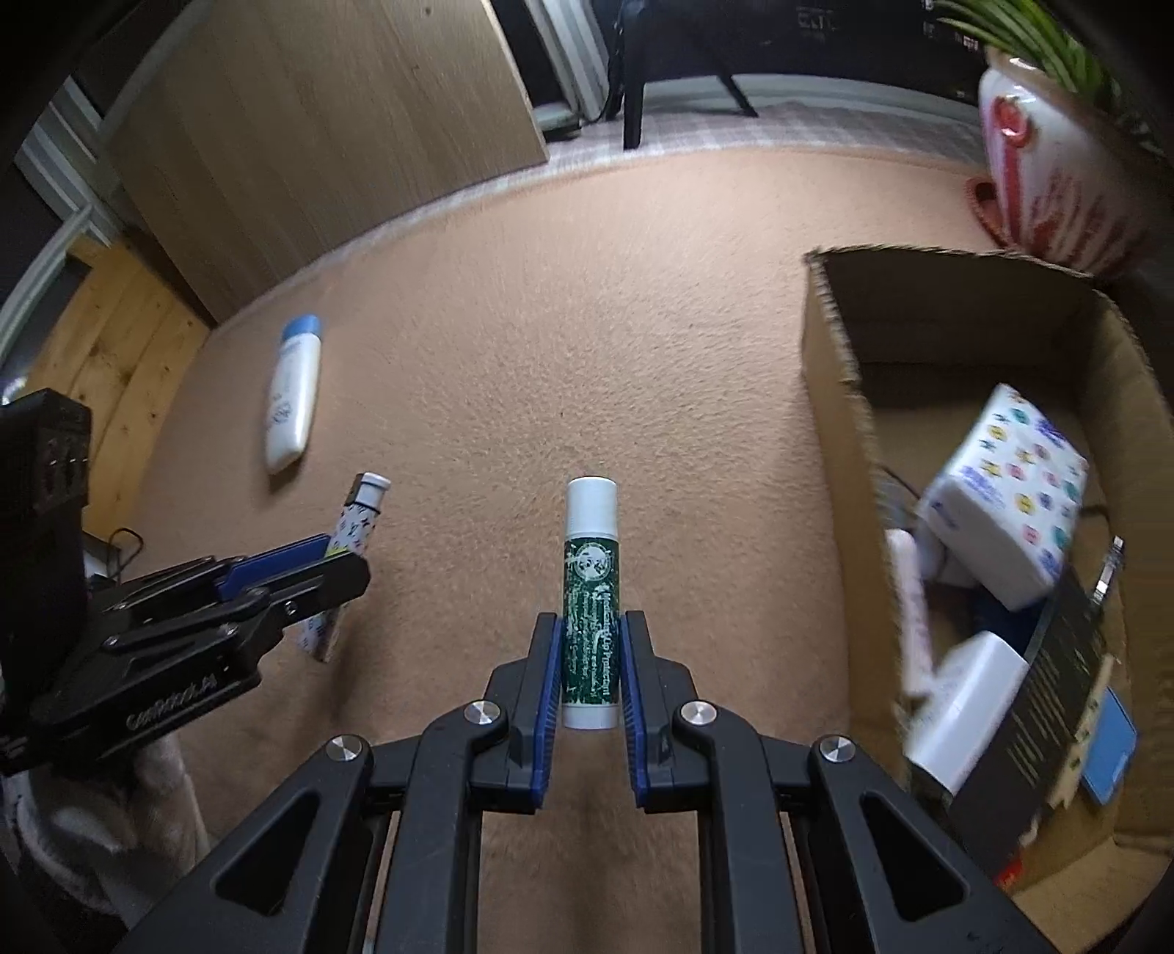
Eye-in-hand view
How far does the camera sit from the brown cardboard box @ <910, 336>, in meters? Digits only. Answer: 0.152
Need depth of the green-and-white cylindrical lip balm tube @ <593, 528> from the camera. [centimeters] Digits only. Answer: 12.2
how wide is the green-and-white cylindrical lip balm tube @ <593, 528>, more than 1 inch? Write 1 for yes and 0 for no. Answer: 0
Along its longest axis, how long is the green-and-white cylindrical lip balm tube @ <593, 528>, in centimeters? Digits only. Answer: 6.9
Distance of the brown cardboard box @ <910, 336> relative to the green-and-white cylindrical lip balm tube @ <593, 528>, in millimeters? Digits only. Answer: 165
